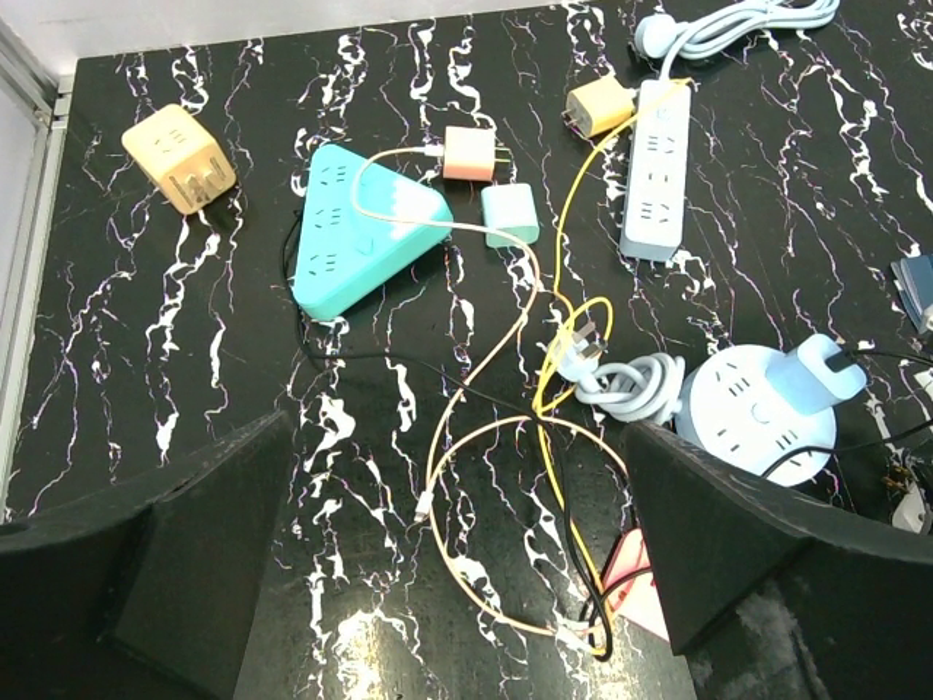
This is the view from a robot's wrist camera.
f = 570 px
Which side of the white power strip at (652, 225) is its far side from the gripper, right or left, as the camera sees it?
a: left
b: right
b

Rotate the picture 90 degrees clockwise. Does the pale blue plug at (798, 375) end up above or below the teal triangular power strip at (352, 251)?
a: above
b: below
b

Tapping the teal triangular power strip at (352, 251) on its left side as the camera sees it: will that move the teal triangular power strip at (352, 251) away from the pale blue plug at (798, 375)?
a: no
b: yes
a

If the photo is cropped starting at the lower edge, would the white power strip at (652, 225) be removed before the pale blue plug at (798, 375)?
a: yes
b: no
b

